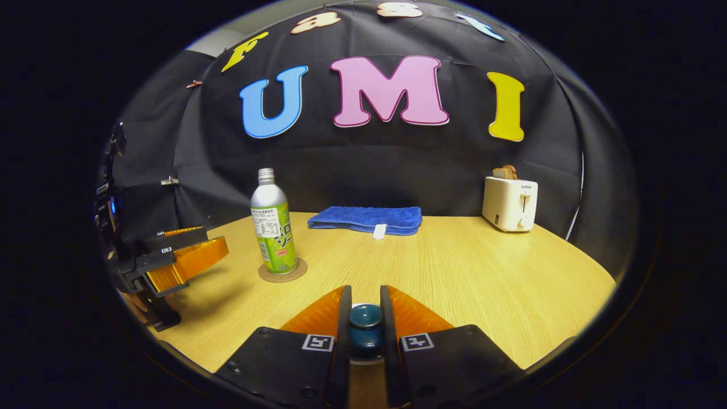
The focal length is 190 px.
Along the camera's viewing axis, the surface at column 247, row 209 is 0.791 m out.
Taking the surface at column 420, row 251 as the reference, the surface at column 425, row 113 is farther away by 0.103 m.
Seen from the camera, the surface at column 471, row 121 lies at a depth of 0.477 m.
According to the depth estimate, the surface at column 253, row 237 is 0.499 m from the camera.
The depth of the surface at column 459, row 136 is 0.517 m.
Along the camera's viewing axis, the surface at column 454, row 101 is 0.454 m out.
